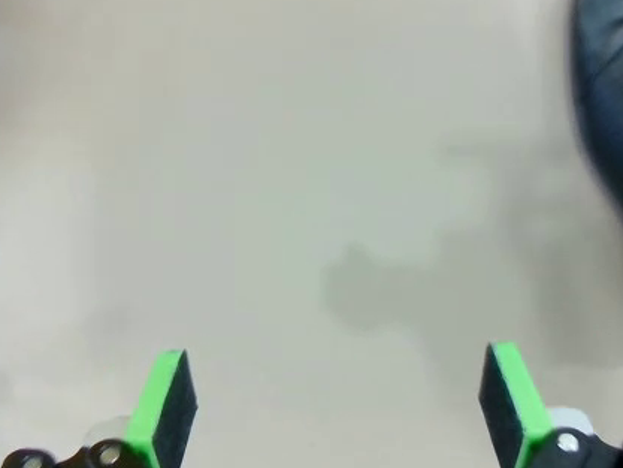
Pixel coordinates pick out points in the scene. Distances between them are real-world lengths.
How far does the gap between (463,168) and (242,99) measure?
0.508ft

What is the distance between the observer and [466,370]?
13.52 inches

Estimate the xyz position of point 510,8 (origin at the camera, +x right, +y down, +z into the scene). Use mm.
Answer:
(134, -151, 327)

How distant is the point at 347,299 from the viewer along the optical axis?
354 millimetres

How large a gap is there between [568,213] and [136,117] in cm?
30.7

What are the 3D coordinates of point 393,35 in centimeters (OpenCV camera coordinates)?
(5.4, -13.2, 34.1)

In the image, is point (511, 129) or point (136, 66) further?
point (136, 66)

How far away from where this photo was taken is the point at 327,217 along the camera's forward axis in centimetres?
35.4

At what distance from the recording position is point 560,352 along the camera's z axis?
332 mm

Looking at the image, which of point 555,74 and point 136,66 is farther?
point 136,66

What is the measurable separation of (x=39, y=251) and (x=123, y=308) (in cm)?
8.7

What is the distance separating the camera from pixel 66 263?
0.388 meters

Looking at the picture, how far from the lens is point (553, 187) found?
329 mm

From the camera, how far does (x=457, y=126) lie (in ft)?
1.107

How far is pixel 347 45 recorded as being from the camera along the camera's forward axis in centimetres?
34.7

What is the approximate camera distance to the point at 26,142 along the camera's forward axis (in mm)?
392

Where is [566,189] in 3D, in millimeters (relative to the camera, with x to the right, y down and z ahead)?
(167, -28, 327)

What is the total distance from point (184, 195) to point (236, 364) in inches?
4.83

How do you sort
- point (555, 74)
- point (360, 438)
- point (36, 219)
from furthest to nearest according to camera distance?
point (36, 219) → point (360, 438) → point (555, 74)

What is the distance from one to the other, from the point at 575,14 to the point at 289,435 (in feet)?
1.134

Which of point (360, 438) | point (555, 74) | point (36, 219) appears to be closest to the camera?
point (555, 74)

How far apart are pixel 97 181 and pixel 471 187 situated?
0.265m

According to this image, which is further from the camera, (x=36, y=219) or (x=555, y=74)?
(x=36, y=219)
